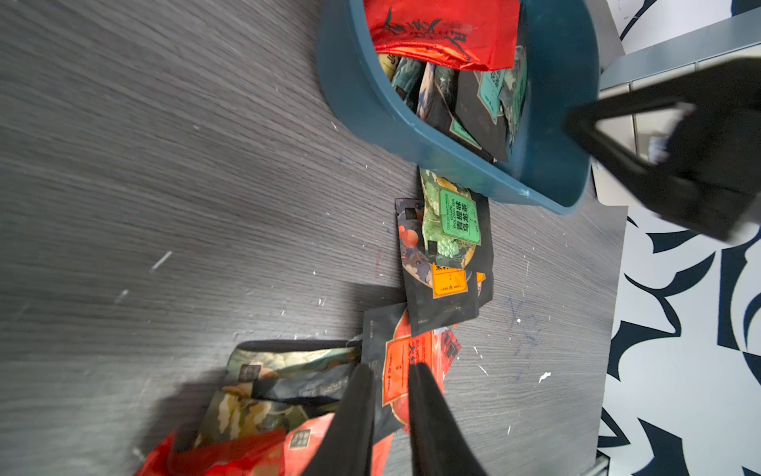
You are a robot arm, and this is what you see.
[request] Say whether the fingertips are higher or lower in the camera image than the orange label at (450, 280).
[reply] lower
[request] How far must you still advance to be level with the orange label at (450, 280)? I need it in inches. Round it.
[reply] 4
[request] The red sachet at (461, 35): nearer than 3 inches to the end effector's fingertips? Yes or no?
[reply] no
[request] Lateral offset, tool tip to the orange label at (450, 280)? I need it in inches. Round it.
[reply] right: 2
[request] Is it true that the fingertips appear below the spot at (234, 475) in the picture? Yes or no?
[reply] no
